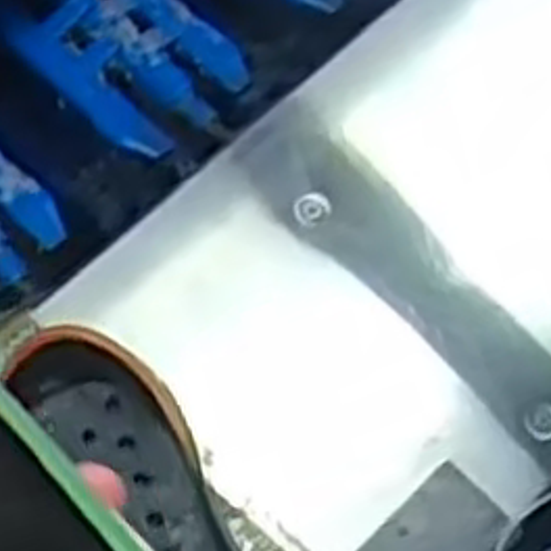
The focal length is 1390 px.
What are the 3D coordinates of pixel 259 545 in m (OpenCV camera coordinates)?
(-0.007, 0.126, 0.649)

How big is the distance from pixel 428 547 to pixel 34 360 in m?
0.20

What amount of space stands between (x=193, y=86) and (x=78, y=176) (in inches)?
7.38

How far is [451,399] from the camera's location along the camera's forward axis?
1250 millimetres

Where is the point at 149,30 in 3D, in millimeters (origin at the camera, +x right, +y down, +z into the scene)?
(-71, -139, 783)

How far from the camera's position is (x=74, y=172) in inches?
36.99

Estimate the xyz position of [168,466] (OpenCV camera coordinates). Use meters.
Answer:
(-0.048, 0.085, 0.617)

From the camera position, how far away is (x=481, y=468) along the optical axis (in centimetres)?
125.5

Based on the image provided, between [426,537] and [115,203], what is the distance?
36.6 cm

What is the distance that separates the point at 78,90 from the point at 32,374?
21.1cm

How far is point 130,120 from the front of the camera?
756 mm

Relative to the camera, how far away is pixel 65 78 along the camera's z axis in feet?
2.54

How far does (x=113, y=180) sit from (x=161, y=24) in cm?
16.1

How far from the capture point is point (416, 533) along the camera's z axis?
0.65m

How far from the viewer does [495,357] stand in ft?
4.11

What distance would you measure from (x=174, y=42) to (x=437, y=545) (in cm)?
32.1

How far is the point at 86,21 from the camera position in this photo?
2.560 ft

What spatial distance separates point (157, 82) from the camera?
2.513ft
